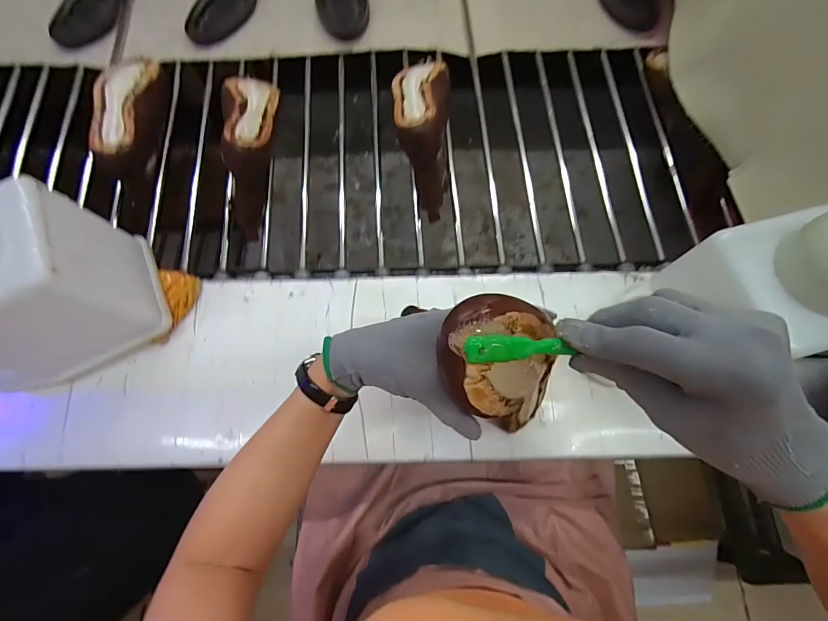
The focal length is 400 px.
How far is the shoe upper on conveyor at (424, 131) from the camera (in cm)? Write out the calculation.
Opposite edges: (433, 60), (432, 222)
Real size ≈ 24.2 cm
Size in the image = sqrt((433 - 432)^2 + (222 - 60)^2) = 162 px
Distance = focal length * real size / size in the image = 400 * 24.2 / 162 = 59.8 cm
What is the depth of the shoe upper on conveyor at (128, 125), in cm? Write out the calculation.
Opposite edges: (135, 58), (123, 178)
Real size ≈ 19.5 cm
Size in the image = sqrt((135 - 123)^2 + (178 - 58)^2) = 121 px
Distance = focal length * real size / size in the image = 400 * 19.5 / 121 = 64.5 cm
